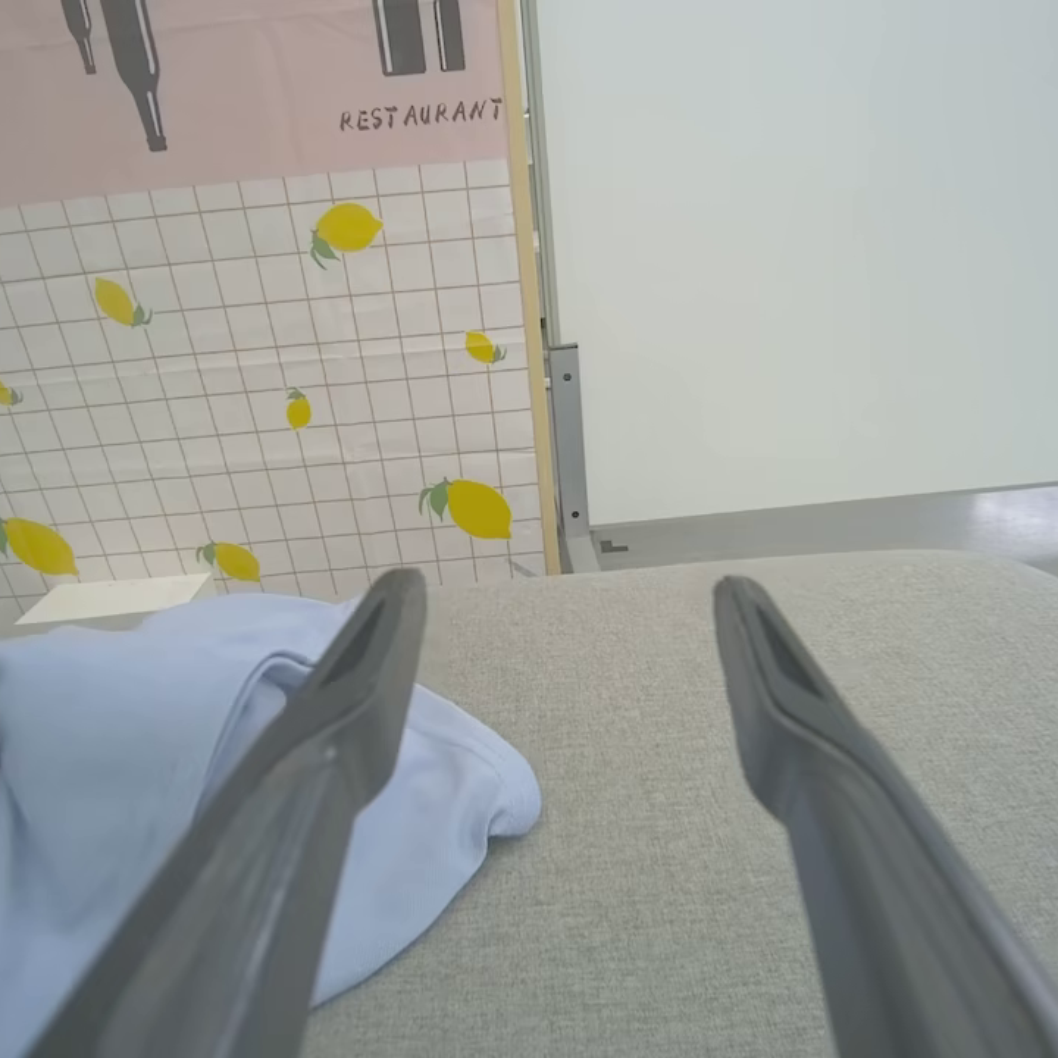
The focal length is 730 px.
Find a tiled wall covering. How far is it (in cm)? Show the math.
Pixel: (16, 409)
Edge pixels: (52, 201), (86, 579)
Size in the image = sqrt((86 - 52)^2 + (579 - 201)^2) = 380 px
Actual size ≈ 48.0 cm
Distance from the camera = focal length * actual size / size in the image = 730 * 48.0 / 380 = 92.2 cm
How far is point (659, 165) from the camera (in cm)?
95.4
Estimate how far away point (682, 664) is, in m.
0.364
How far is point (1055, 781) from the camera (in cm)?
28.4
